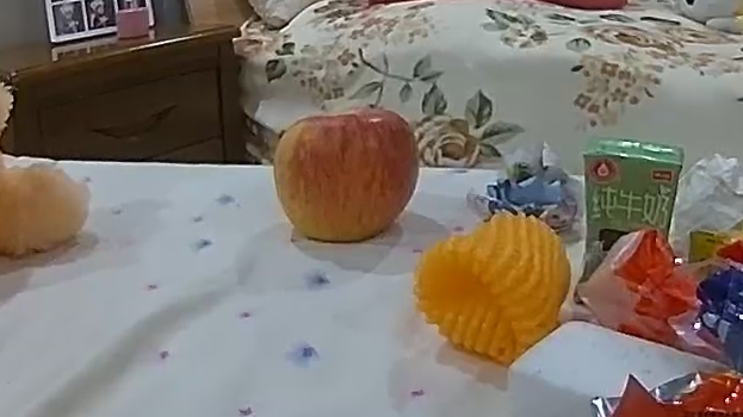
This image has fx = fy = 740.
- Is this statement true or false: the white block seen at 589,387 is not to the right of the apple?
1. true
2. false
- 2
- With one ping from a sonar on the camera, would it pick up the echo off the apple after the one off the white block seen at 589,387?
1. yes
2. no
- 1
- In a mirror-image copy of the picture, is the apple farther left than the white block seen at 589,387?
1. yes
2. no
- 2
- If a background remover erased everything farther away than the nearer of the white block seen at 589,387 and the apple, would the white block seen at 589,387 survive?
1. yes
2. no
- 1
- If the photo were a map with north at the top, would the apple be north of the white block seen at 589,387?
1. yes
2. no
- 1
